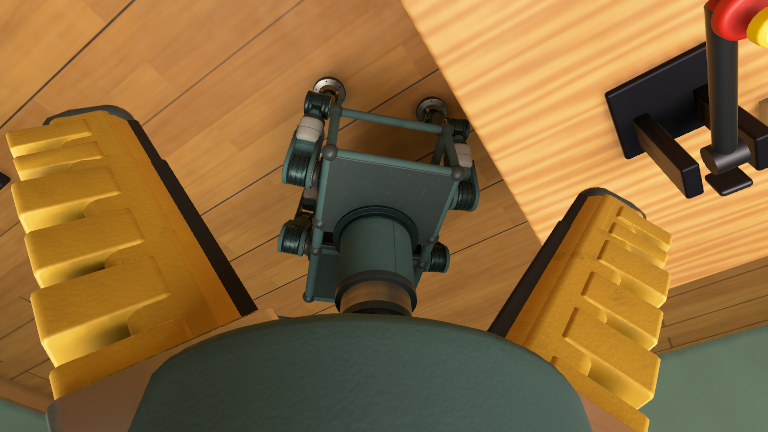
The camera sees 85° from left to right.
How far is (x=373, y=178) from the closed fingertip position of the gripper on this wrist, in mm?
753

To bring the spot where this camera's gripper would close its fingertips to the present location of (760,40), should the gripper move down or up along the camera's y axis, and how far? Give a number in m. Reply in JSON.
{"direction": "up", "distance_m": 0.095}

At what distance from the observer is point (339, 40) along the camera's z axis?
1.168m

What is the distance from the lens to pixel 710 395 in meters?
2.075

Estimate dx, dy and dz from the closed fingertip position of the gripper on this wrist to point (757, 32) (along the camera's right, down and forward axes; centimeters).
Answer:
(21.8, -9.9, 12.3)

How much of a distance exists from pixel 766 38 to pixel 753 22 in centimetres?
1.2

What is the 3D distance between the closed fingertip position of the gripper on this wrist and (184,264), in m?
0.059

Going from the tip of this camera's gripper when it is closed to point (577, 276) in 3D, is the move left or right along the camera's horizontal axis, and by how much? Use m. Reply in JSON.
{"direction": "right", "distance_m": 0.044}

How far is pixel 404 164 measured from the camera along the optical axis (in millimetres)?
850

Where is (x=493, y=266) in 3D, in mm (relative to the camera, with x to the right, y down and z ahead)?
(467, 216, 1801)

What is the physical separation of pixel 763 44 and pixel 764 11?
0.058 ft

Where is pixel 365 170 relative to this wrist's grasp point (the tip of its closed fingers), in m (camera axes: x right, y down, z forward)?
(-0.032, -0.086, 0.735)

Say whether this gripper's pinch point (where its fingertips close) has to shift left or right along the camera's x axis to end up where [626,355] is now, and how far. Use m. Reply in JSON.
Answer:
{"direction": "right", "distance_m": 0.046}

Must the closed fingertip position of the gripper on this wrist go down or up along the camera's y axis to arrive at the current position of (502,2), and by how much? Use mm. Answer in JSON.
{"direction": "up", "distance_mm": 193}

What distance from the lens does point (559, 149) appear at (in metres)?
0.501

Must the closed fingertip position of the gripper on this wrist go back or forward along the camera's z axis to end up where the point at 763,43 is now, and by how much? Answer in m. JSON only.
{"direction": "forward", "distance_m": 0.125}

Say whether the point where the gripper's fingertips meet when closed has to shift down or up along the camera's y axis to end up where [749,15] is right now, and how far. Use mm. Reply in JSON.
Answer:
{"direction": "up", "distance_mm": 116}

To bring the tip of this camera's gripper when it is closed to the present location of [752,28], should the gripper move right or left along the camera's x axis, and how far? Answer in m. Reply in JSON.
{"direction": "right", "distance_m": 0.218}

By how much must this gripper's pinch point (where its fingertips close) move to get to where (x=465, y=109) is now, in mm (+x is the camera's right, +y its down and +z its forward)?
(95, -112, 347)
